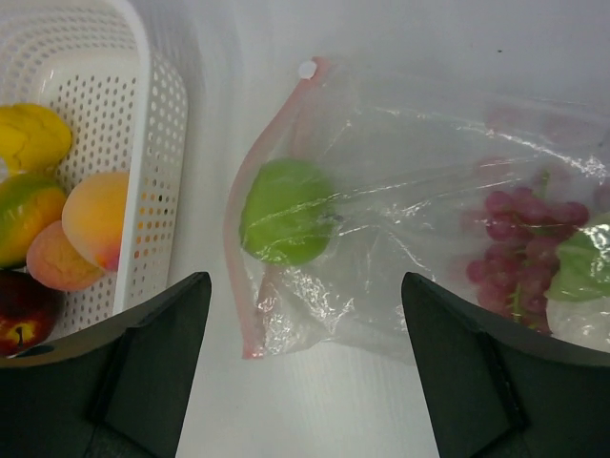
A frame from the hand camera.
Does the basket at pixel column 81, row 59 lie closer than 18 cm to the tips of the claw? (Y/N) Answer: N
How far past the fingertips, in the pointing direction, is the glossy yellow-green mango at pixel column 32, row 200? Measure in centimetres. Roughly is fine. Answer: The glossy yellow-green mango at pixel column 32, row 200: 16 cm.
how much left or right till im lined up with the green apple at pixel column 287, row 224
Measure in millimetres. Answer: Just about 13 mm to the left.
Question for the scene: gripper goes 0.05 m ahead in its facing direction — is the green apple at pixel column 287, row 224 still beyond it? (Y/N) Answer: Y
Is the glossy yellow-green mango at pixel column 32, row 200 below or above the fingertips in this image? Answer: In the image, the glossy yellow-green mango at pixel column 32, row 200 is above the fingertips.
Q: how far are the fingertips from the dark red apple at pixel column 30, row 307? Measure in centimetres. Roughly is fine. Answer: The gap is 33 cm.
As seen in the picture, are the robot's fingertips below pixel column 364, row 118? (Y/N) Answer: Y.
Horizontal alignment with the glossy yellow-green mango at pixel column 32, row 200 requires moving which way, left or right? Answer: The glossy yellow-green mango at pixel column 32, row 200? left.
